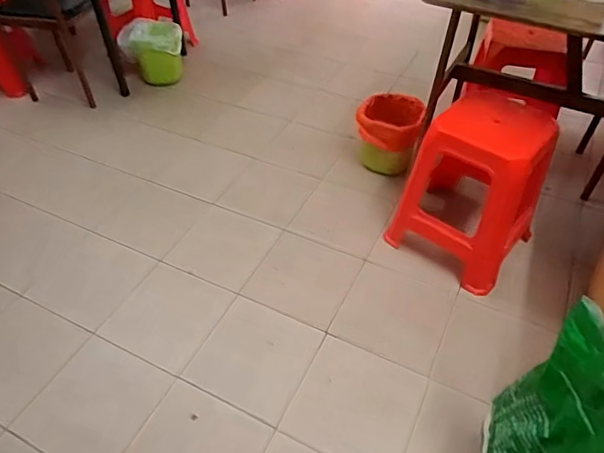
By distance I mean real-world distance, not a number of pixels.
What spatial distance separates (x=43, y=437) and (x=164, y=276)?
0.51 meters

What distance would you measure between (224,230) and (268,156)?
1.460ft

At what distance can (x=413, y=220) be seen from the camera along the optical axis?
55.45 inches

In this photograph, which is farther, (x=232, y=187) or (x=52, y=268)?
(x=232, y=187)

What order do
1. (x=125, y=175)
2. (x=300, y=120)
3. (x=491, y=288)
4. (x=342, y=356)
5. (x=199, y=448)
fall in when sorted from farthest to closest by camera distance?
(x=300, y=120)
(x=125, y=175)
(x=491, y=288)
(x=342, y=356)
(x=199, y=448)

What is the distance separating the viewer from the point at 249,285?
56.31 inches

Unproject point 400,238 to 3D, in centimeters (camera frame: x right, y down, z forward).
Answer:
(31.2, 3.7, 150.4)

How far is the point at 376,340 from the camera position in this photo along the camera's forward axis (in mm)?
1330

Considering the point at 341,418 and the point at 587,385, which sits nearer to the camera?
the point at 587,385

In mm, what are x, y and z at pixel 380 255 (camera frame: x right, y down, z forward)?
(251, 92, 1524)

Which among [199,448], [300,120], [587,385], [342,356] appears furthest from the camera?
[300,120]

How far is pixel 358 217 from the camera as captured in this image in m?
1.64

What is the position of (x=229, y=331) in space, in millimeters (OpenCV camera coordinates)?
(-203, 295, 1331)

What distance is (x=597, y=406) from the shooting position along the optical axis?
0.72m

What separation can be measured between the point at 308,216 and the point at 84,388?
33.24 inches

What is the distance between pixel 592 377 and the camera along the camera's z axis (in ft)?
2.37

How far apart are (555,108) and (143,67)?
1649 mm

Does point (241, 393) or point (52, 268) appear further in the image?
point (52, 268)

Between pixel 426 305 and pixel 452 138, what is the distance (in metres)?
0.49

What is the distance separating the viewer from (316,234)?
1576 millimetres

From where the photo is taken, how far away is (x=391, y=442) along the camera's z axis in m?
1.15

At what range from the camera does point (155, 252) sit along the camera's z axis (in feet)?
4.87

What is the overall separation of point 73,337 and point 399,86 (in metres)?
1.79
